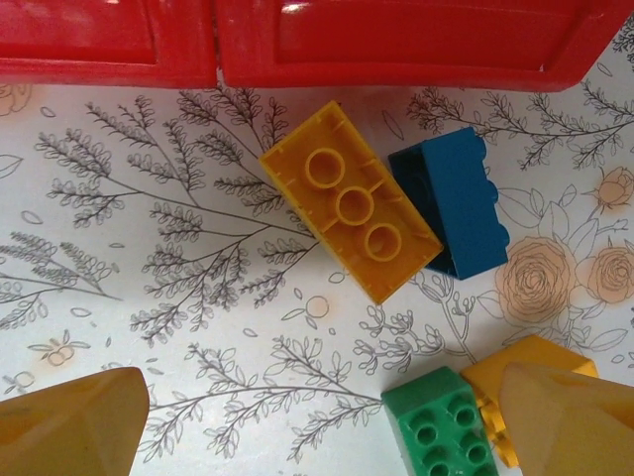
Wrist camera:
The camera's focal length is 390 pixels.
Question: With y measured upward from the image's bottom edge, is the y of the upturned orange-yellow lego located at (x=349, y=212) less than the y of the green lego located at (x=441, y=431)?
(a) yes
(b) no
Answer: b

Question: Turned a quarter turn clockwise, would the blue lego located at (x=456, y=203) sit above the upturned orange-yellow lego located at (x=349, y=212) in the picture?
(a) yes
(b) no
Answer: b

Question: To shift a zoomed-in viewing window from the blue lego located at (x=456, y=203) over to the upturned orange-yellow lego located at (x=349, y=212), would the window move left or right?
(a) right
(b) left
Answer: b

